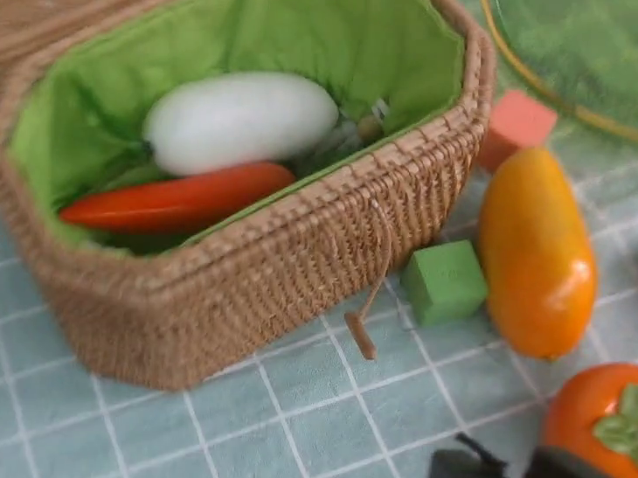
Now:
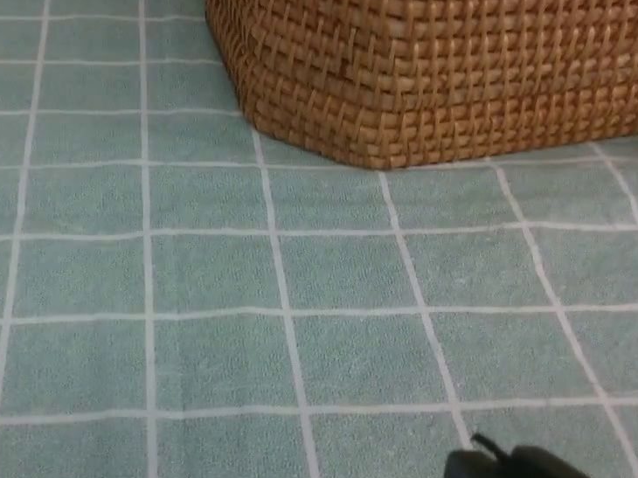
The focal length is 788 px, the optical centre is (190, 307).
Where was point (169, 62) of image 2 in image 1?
[13, 317]
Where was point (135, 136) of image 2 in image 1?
[9, 408]
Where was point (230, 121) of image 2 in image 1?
[71, 368]
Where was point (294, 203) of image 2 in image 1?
[133, 440]
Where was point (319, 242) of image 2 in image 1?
[155, 471]
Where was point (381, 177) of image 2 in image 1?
[186, 397]
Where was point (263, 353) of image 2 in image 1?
out of view
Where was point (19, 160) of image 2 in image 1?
out of view
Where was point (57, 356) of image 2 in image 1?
out of view
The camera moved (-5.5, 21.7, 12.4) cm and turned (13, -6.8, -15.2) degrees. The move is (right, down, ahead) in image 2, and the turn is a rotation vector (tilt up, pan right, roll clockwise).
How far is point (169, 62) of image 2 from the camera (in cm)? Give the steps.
Match in image 1: (13, 317)
Lens distortion: small
With the camera's turn undone = (13, 317) rotated by (-13, 6.8, 15.2) degrees = (85, 460)
Shift in y = 460 - 62 = 398 px
Pixels from centre = 460 - 307 = 153 px
Depth = (focal length × move down - pixels from centre × move ahead) / shift = (788 × 21.7 - 153 × 12.4) / 398 = (17099.6 - 1897.2) / 398 = 15202.4 / 398 = 38.2 cm
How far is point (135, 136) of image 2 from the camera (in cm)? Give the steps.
Match in image 1: (9, 408)
Lens distortion: small
With the camera's turn undone = (9, 408) rotated by (-13, 6.8, 15.2) degrees = (54, 551)
Shift in y = 551 - 136 = 415 px
Pixels from centre = 551 - 307 = 244 px
Depth = (focal length × move down - pixels from centre × move ahead) / shift = (788 × 21.7 - 244 × 12.4) / 415 = (17099.6 - 3025.6) / 415 = 14074 / 415 = 33.9 cm
